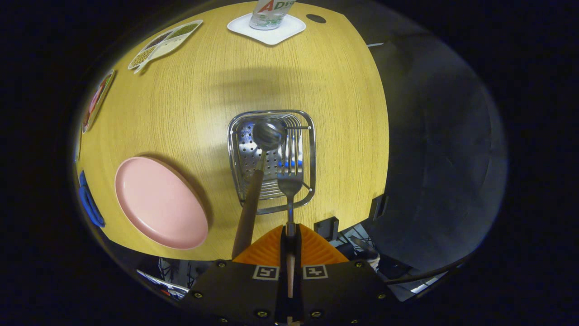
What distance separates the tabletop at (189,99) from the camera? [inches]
Approximately 6.2 in
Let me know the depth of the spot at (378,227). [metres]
Approximately 1.006 m
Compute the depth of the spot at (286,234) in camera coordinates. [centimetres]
Approximately 11.7 cm
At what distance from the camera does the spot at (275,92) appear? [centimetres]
Approximately 20.1 cm
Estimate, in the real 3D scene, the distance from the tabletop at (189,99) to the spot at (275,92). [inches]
Approximately 5.4 in
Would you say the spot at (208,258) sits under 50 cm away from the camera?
Yes
